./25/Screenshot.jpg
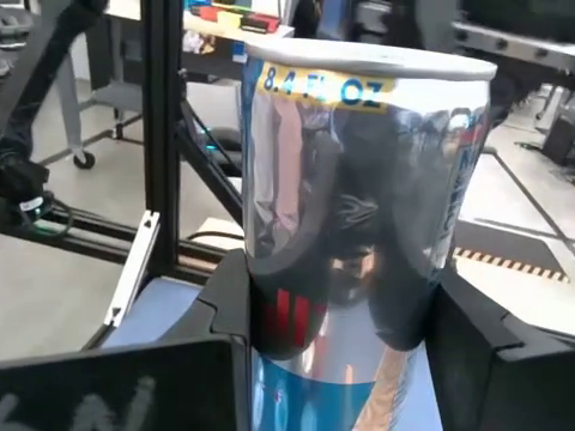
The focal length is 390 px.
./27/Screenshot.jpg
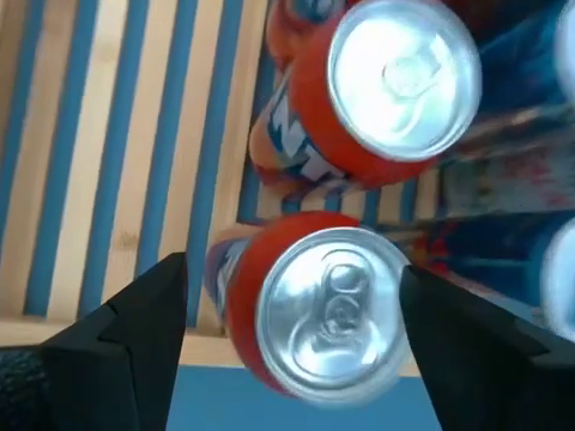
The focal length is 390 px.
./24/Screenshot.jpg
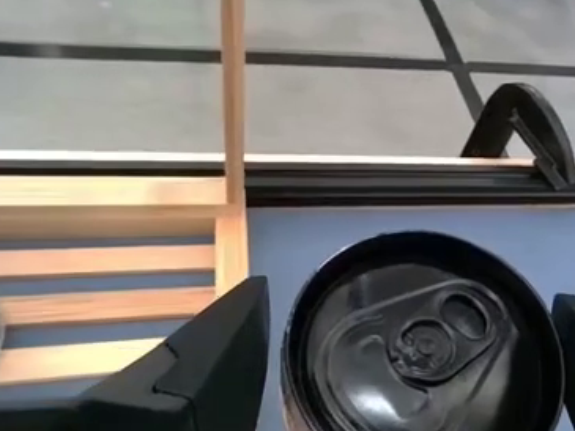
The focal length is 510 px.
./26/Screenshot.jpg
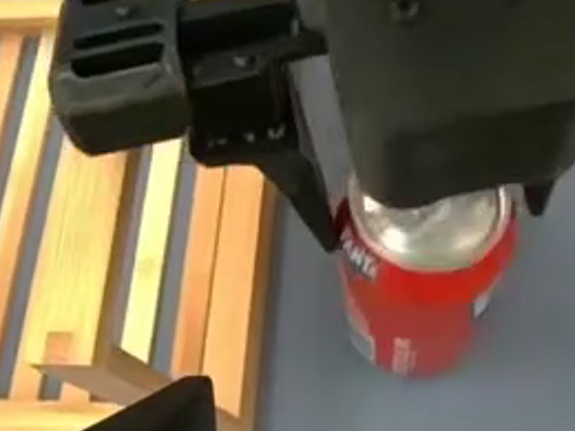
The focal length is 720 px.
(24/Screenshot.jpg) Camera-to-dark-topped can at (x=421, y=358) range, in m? 0.09 meters
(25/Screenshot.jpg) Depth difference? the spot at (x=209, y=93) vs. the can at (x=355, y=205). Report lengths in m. 1.15 meters
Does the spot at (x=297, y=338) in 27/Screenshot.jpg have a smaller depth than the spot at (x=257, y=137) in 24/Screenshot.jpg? yes
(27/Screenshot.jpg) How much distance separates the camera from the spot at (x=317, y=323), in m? 0.11 meters
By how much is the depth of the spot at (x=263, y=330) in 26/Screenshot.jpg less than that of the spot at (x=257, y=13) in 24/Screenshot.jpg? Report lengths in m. 1.55 meters
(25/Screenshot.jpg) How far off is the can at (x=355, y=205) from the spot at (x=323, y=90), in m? 0.02 meters
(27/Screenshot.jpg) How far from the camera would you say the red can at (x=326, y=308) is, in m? 0.11 meters
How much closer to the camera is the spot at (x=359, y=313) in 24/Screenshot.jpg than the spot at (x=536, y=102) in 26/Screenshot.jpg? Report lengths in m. 0.03 meters
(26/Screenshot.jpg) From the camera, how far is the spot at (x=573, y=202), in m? 0.37 meters
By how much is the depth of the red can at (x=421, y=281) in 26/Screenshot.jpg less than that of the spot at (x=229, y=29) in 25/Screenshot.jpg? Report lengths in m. 1.85 meters
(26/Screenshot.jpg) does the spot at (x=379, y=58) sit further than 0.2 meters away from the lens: no
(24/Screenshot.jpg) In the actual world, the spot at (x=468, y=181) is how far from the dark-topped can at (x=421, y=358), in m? 0.27 meters
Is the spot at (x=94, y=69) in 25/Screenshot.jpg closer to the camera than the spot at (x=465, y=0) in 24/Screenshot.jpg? no
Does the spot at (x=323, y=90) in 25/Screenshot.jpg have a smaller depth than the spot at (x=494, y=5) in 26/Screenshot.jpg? yes
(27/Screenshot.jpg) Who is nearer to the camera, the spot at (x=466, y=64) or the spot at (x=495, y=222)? the spot at (x=466, y=64)
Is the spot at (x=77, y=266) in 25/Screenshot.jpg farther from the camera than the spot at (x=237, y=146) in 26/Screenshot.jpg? yes
